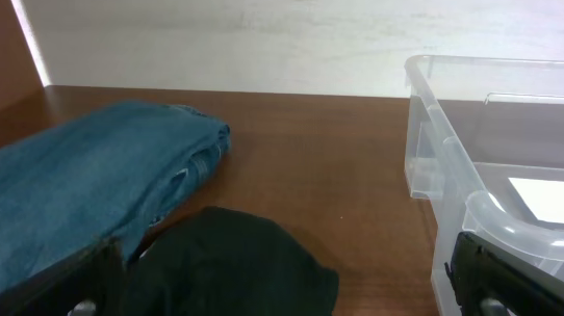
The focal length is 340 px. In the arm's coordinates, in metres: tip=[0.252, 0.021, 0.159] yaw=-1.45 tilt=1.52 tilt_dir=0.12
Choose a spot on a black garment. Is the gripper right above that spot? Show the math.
Black garment: at (224, 267)
Where the gripper would land: below the image
Gap right in the image ~ -0.049 m
Gap up in the image ~ 0.103 m
Image right, in the arm's axes = (cos(yaw), sin(yaw)) = (cos(-1.45), sin(-1.45)) = (0.121, -0.993)
Image up, in the arm's axes = (-sin(yaw), cos(yaw)) = (0.993, 0.121)
Move = gap right * image right + gap up * image up = -0.049 * (0.121, -0.993) + 0.103 * (0.993, 0.121) = (0.096, 0.061) m
Goal = tip + move = (0.252, 0.021) + (0.096, 0.061) = (0.348, 0.082) m
Length of the move = sqrt(0.096**2 + 0.061**2) = 0.114 m
Lined up (within 0.02 m)? 0.114 >= 0.02, so no
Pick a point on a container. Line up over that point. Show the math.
Container: at (513, 167)
Where the gripper would land: below the image
Gap right in the image ~ 0.273 m
Gap up in the image ~ 0.272 m
Image right, in the arm's axes = (cos(yaw), sin(yaw)) = (cos(-1.45), sin(-1.45)) = (0.121, -0.993)
Image up, in the arm's axes = (-sin(yaw), cos(yaw)) = (0.993, 0.121)
Move = gap right * image right + gap up * image up = 0.273 * (0.121, -0.993) + 0.272 * (0.993, 0.121) = (0.303, -0.238) m
Goal = tip + move = (0.252, 0.021) + (0.303, -0.238) = (0.555, -0.217) m
Length of the move = sqrt(0.303**2 + (-0.238)**2) = 0.385 m
Lined up before moving (within 0.02 m)? 0.385 >= 0.02, so no
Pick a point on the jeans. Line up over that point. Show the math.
Jeans: at (76, 187)
Where the gripper would land: below the image
Gap right in the image ~ -0.192 m
Gap up in the image ~ 0.171 m
Image right, in the arm's axes = (cos(yaw), sin(yaw)) = (cos(-1.45), sin(-1.45)) = (0.121, -0.993)
Image up, in the arm's axes = (-sin(yaw), cos(yaw)) = (0.993, 0.121)
Move = gap right * image right + gap up * image up = -0.192 * (0.121, -0.993) + 0.171 * (0.993, 0.121) = (0.147, 0.211) m
Goal = tip + move = (0.252, 0.021) + (0.147, 0.211) = (0.399, 0.232) m
Length of the move = sqrt(0.147**2 + 0.211**2) = 0.257 m
Lined up before moving (within 0.02 m)? 0.257 >= 0.02, so no
